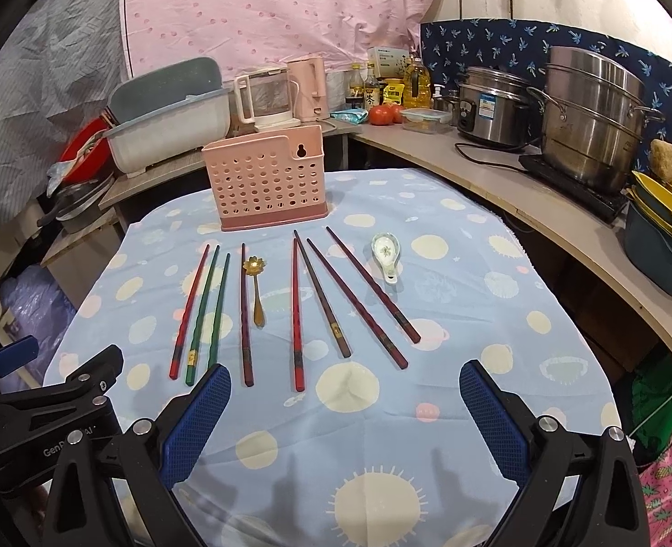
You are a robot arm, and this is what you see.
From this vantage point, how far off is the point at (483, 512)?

around 128 mm

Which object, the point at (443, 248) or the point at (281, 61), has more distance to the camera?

the point at (281, 61)

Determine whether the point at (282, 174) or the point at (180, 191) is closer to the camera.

the point at (282, 174)

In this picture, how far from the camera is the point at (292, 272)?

around 353 mm

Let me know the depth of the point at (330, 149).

around 880 mm

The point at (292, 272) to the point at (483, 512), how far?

around 328 mm

